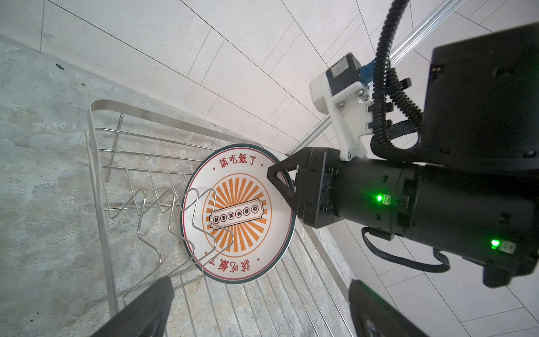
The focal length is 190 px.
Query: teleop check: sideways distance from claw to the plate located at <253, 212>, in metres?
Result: 0.012 left
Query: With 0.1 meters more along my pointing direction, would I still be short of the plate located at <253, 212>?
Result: yep
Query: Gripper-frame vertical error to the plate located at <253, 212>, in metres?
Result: 0.080 down
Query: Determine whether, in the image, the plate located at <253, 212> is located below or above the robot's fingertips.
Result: above
